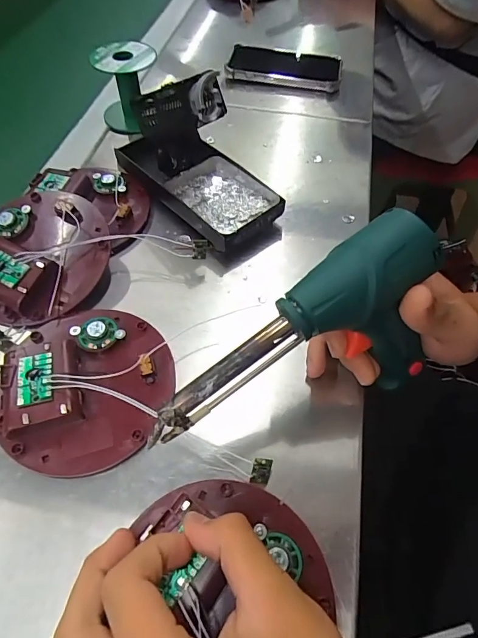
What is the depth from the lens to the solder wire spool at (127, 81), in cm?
46.2
